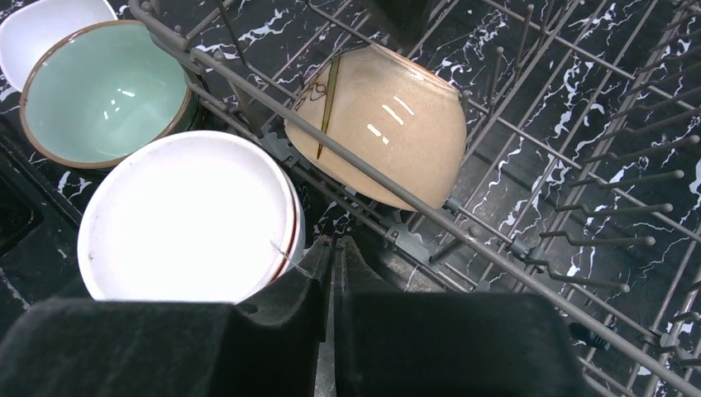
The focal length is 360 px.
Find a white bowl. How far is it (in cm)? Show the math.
Position in the image: (188, 222)
Edges: (83, 214), (294, 218)
Size in the image = sqrt((294 - 83)^2 + (218 - 214)^2) = 211 px
Actual size ≈ 11.7 cm
Depth = focal length * actual size / size in the image = 360 * 11.7 / 211 = 20.0 cm
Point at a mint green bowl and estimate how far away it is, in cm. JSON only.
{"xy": [108, 98], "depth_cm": 28.3}
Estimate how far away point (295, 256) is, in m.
0.20
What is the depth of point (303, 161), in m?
0.24
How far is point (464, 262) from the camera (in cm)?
30.4
